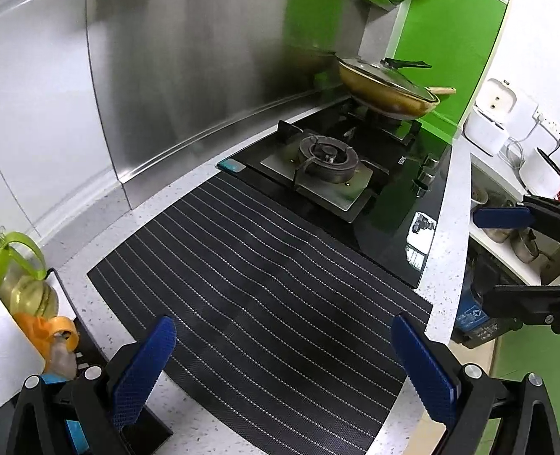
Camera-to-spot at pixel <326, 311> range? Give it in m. 0.315 m
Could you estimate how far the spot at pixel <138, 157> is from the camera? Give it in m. 0.355 m
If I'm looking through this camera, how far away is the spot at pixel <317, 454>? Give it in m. 0.196 m
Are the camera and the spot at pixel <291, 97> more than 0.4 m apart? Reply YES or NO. YES
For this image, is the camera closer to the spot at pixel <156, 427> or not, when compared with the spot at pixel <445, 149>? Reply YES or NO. YES
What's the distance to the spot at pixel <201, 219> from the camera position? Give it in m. 0.389 m
